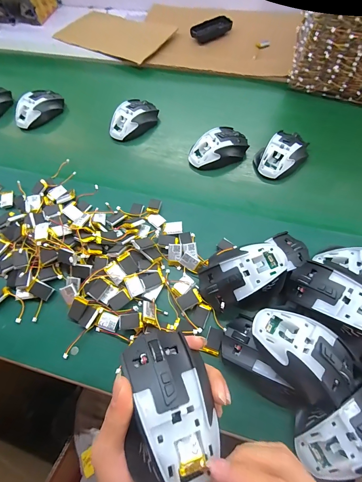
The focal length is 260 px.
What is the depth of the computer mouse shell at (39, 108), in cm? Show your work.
Endpoints: (15, 110), (63, 110)
Actual span ≈ 10.8 cm
Apparent span = 63 - 15 = 48 px
Depth = focal length × actual span / apparent span = 260 × 10.8 / 48 = 58.5 cm
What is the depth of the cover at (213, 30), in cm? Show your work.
Endpoints: (191, 37), (232, 21)
Actual span ≈ 11.8 cm
Apparent span = √((232 - 191)² + (37 - 21)²) = 44 px
Depth = focal length × actual span / apparent span = 260 × 11.8 / 44 = 69.7 cm
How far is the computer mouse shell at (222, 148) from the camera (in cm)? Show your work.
Endpoints: (188, 160), (247, 140)
Actual span ≈ 11.8 cm
Apparent span = √((247 - 188)² + (160 - 140)²) = 62 px
Depth = focal length × actual span / apparent span = 260 × 11.8 / 62 = 49.5 cm
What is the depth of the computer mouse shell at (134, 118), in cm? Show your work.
Endpoints: (111, 120), (158, 120)
Actual span ≈ 9.9 cm
Apparent span = 158 - 111 = 47 px
Depth = focal length × actual span / apparent span = 260 × 9.9 / 47 = 54.8 cm
